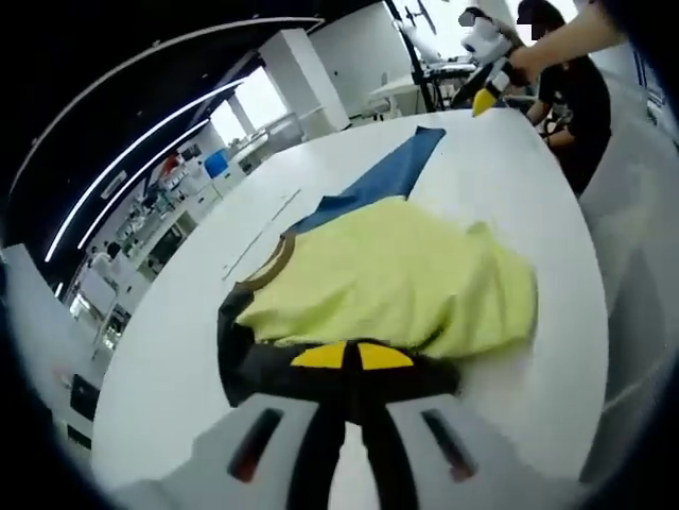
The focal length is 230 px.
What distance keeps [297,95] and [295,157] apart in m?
3.99

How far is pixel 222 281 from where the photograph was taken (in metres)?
0.39

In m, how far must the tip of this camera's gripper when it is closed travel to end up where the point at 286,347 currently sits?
0.12

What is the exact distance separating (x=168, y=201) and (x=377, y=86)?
18.951ft

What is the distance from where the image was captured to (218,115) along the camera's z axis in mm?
5335

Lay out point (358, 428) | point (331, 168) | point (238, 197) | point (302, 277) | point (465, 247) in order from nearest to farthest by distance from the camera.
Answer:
point (358, 428) → point (465, 247) → point (302, 277) → point (331, 168) → point (238, 197)

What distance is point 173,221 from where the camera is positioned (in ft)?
5.81

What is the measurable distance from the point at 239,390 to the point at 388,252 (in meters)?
0.23

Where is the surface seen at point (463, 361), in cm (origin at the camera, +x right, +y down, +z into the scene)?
(9.4, 9.3, 15.0)

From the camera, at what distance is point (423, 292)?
17.7 cm

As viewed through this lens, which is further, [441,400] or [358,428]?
[358,428]

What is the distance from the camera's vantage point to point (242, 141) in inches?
182.23

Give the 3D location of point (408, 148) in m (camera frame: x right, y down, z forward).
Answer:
(0.136, -0.229, 0.462)

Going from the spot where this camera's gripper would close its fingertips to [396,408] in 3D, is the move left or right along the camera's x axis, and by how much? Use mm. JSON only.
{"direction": "right", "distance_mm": 18}

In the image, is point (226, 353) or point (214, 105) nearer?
point (226, 353)

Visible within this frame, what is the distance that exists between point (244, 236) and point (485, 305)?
1.652 feet

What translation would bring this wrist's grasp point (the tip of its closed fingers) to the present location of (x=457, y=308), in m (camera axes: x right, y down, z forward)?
(0.078, -0.009, 0.015)

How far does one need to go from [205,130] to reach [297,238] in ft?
26.32

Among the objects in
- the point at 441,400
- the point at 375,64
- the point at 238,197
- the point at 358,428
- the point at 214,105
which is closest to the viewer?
the point at 441,400

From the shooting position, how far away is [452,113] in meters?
0.56

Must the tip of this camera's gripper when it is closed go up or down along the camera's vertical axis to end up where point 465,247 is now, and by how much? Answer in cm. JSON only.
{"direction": "up", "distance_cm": 5.2}

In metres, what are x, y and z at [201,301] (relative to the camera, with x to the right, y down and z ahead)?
(-0.307, 0.108, 0.381)

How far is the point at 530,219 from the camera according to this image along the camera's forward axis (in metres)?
0.21

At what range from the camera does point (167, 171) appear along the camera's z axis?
15.096 ft

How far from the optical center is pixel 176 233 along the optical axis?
2.47 meters

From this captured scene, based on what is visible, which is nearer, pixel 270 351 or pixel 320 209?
pixel 270 351

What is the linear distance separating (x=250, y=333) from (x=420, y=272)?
214 millimetres
